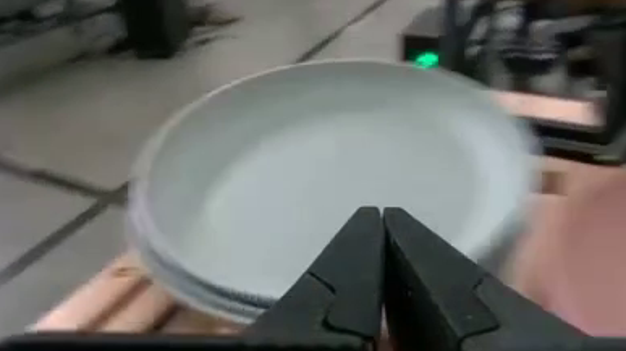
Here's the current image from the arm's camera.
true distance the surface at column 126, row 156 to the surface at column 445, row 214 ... 209.7 centimeters
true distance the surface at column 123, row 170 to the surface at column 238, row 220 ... 194.7 centimeters
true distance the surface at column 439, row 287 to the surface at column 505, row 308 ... 0.9 centimeters
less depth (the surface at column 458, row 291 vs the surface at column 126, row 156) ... the surface at column 458, row 291
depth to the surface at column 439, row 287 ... 7.0 centimeters
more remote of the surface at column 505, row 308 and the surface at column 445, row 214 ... the surface at column 445, row 214
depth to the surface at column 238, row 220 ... 26.7 centimeters
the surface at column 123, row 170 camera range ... 208.4 centimeters
